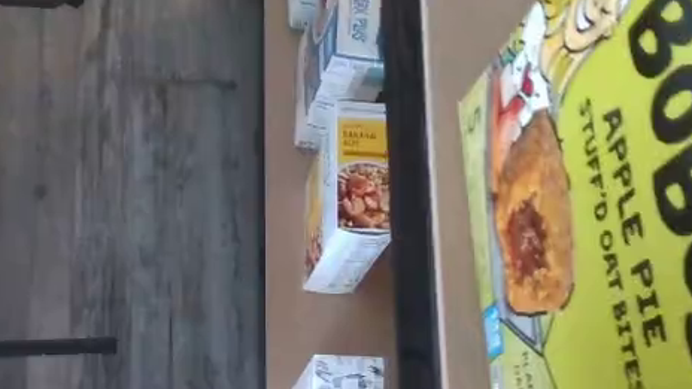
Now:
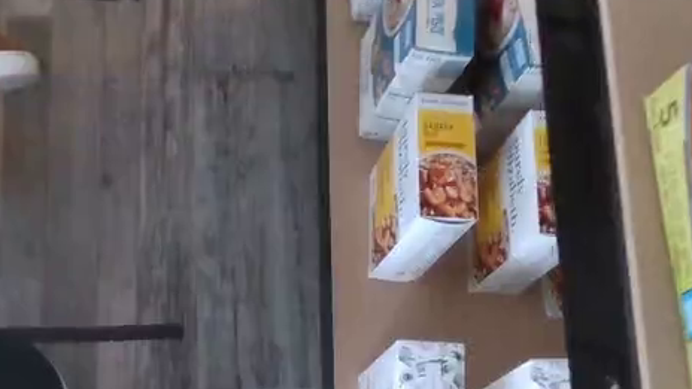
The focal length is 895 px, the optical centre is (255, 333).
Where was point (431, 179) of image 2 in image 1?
[350, 190]
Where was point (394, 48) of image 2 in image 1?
[319, 55]
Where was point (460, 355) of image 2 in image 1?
[378, 370]
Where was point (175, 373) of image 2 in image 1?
[107, 388]
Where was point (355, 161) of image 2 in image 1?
[291, 172]
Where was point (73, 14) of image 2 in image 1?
[10, 23]
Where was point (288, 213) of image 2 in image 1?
[227, 224]
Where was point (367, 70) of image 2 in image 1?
[301, 78]
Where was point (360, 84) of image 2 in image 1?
[296, 92]
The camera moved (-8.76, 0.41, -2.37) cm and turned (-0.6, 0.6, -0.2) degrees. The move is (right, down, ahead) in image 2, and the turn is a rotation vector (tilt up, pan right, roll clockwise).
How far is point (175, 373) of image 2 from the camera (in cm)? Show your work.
Match in image 1: (107, 388)
Lens distortion: small
Corrected for the turn = (107, 388) rotated by (0.6, -0.6, 0.2) degrees = (97, 378)
Parallax in x = 97 − 175 = -78 px
Pixels from centre = 97 − 255 = -158 px
Depth = (focal length × move right − pixels from centre × move ahead) / parallax = (895 × (-8.76) − (-158) × (-2.37)) / (-78) = (-7840.2 − 374.46) / (-78) = -8214.66 / (-78) = 105.3 cm
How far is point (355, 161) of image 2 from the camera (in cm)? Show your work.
Match in image 1: (291, 172)
Lens distortion: small
Corrected for the turn = (291, 172) rotated by (0.6, -0.6, 0.2) degrees = (282, 162)
Parallax in x = 282 − 355 = -73 px
Pixels from centre = 282 − 255 = 27 px
Depth = (focal length × move right − pixels from centre × move ahead) / parallax = (895 × (-8.76) − 27 × (-2.37)) / (-73) = (-7840.2 − (-63.99)) / (-73) = -7776.21 / (-73) = 106.5 cm
